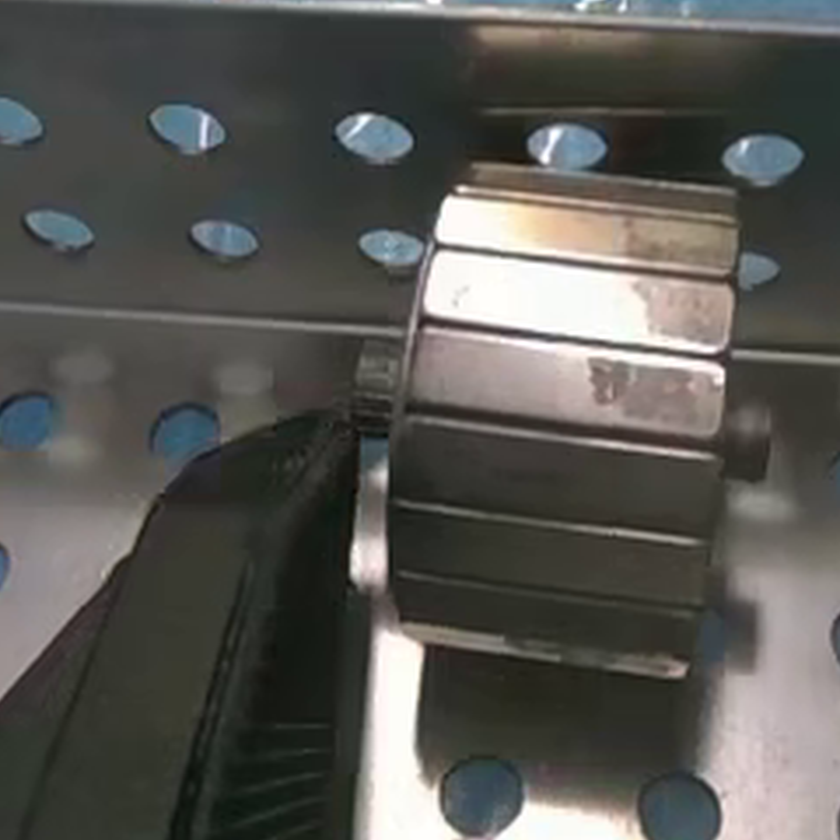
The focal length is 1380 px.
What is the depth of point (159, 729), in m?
0.066
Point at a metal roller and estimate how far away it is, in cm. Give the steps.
Location: (565, 411)
Endpoints: (538, 656), (586, 175)
Size in the image = sqrt((586 - 538)^2 + (656 - 175)^2) = 483 px
Physical size: about 3.4 cm
Depth = focal length * physical size / size in the image = 1380 * 3.4 / 483 = 9.7 cm
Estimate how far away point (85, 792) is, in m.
0.064
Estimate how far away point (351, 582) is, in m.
0.112
